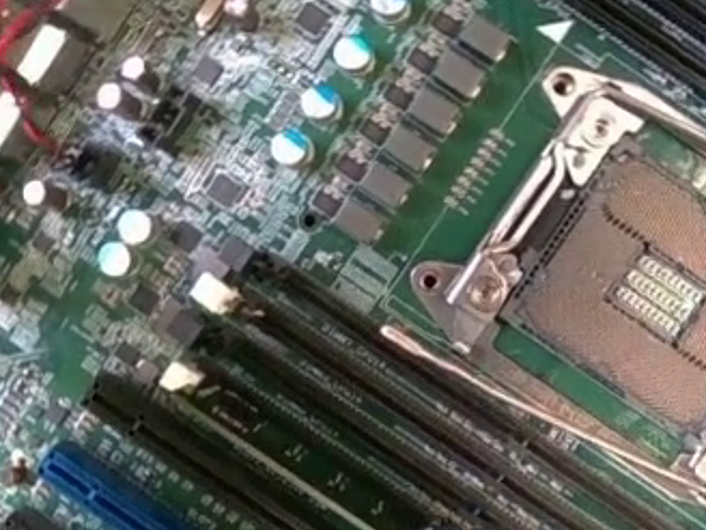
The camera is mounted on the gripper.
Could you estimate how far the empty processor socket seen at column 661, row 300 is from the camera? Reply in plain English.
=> The empty processor socket seen at column 661, row 300 has a depth from the camera of 19.8 centimeters.
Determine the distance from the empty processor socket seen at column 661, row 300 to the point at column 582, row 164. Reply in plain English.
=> Taking depth into account, the empty processor socket seen at column 661, row 300 and the point at column 582, row 164 are 3.7 centimeters apart.
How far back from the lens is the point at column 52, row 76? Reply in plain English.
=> From where the picture was taken, the point at column 52, row 76 is about 20.2 centimeters away.
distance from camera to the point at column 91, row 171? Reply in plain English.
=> The point at column 91, row 171 is at a depth of 19.8 centimeters.
